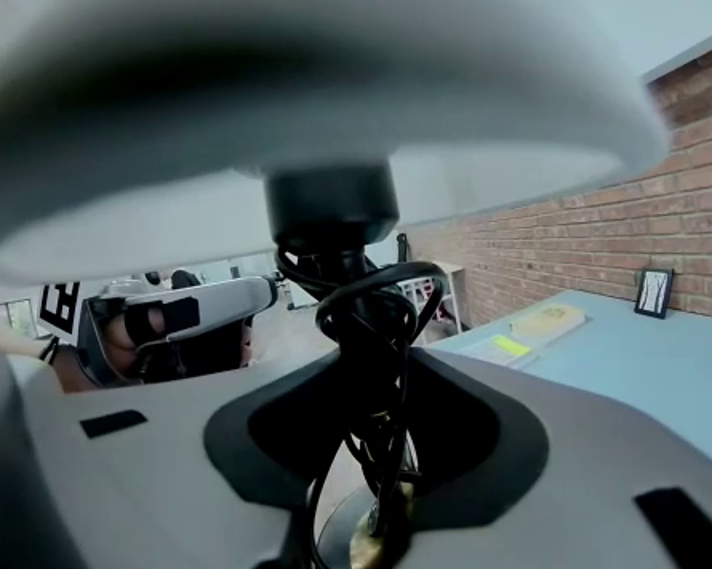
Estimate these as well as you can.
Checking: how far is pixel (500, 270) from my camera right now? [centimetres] 144.2 cm
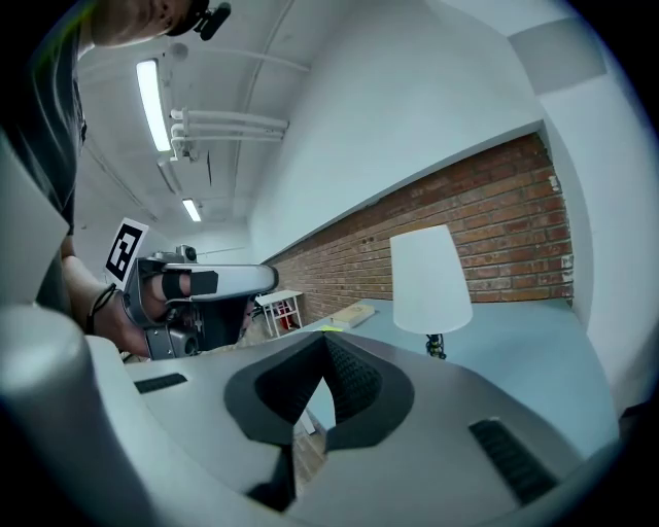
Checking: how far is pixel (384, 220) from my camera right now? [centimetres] 95.9 cm
